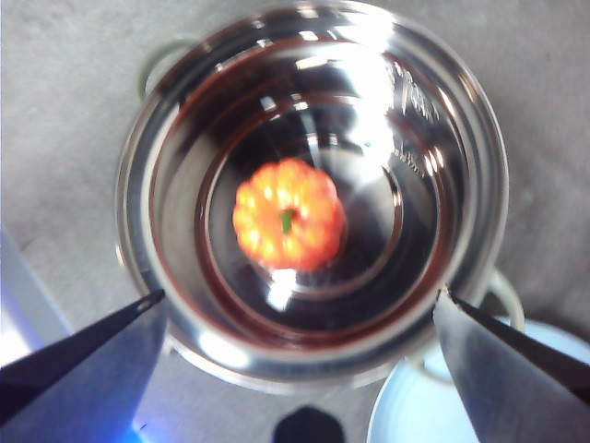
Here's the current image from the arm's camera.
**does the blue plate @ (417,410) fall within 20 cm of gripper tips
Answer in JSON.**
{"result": false}

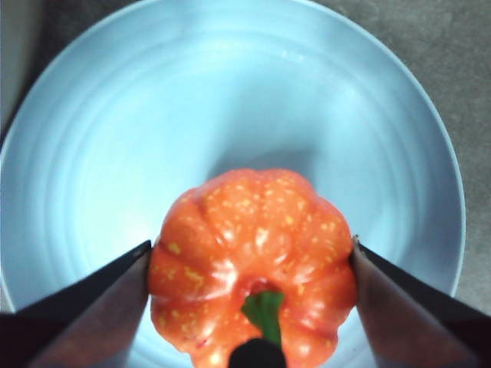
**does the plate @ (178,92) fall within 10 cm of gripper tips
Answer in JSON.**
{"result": true}

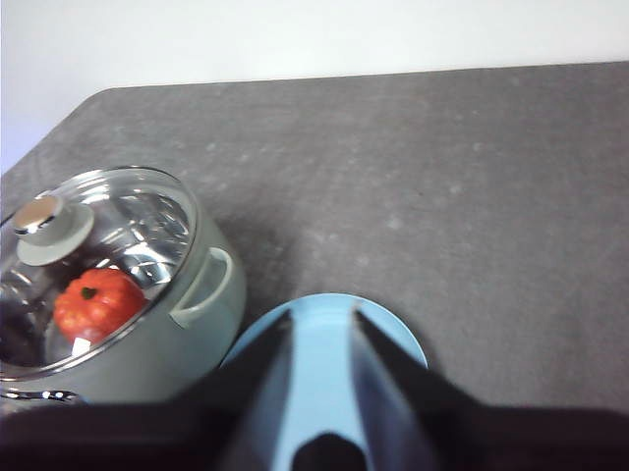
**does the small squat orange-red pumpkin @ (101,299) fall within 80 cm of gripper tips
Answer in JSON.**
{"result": true}

